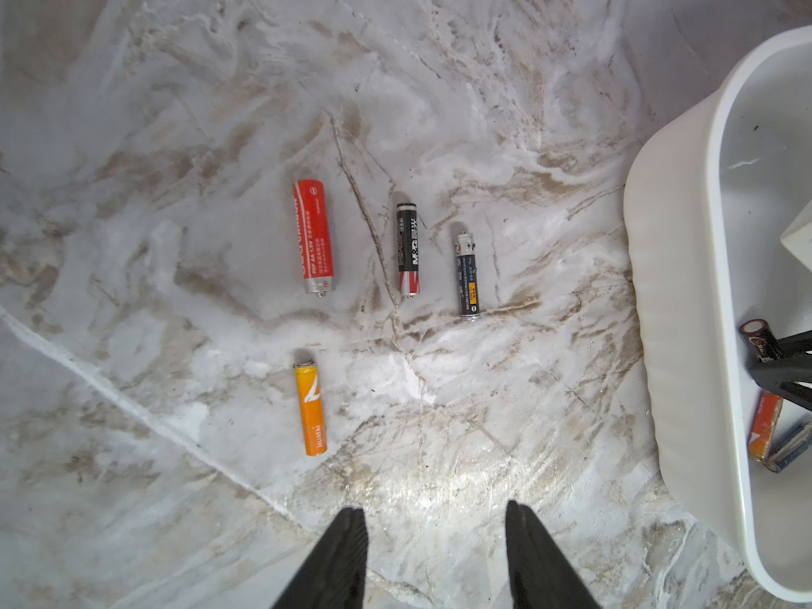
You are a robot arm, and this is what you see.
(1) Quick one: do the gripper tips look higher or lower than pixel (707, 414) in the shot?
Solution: lower
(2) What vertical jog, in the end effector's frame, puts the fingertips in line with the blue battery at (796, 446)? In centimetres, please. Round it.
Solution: 9 down
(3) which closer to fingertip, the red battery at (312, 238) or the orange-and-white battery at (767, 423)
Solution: red battery
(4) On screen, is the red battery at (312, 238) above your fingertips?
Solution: yes
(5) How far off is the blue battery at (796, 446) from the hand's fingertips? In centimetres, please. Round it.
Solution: 28
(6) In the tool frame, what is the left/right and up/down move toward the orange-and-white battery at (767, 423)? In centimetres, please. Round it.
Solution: 22 right, then 7 down
